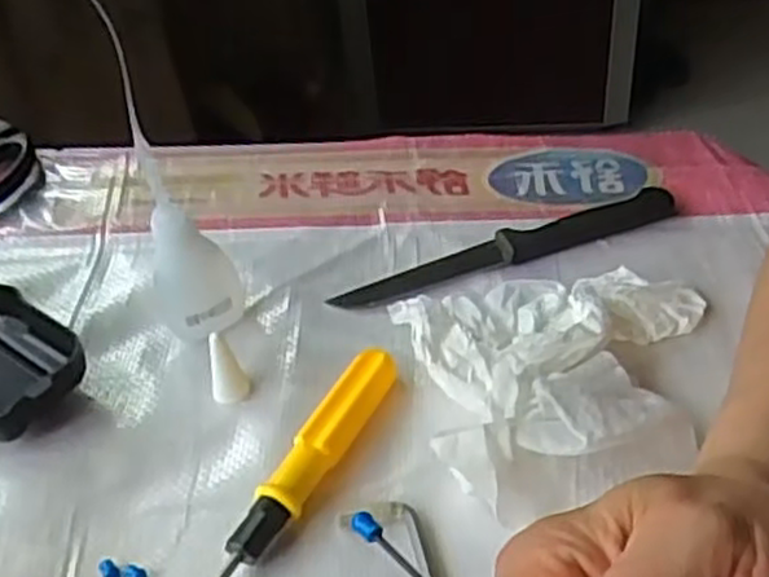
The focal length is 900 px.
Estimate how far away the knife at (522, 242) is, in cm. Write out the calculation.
Opposite edges: (327, 300), (675, 200)
Real size parallel to the image plane ≈ 17.6 cm
Apparent size = √((675 − 327)² + (300 − 200)²) = 362 px
Distance from the camera = focal length × real size / apparent size = 900 × 17.6 / 362 = 43.8 cm
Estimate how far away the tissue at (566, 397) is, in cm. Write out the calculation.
Opposite edges: (387, 308), (708, 308)
Real size parallel to the image plane ≈ 13.2 cm
Apparent size = 708 − 387 = 321 px
Distance from the camera = focal length × real size / apparent size = 900 × 13.2 / 321 = 37.0 cm
